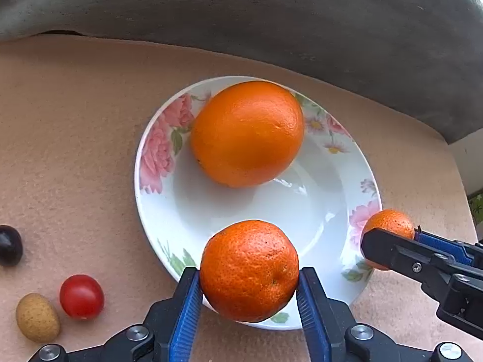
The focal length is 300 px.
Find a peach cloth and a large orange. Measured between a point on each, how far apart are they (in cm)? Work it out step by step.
Peach cloth: at (33, 127), depth ~ 16.6 cm
Large orange: at (248, 131), depth ~ 16.3 cm
Offset in the image plane ~ 14.9 cm
Depth offset = 16.6 - 16.3 = 0.3 cm
Total distance = sqrt(offset in the image plane**2 + depth offset**2) = sqrt(14.9**2 + 0.3**2) = 14.9 cm
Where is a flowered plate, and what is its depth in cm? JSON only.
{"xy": [322, 202], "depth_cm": 23.1}
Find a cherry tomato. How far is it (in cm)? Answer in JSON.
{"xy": [82, 297], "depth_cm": 13.1}
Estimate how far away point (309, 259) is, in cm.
20.6
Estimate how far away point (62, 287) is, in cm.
13.2
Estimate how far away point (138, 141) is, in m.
0.195
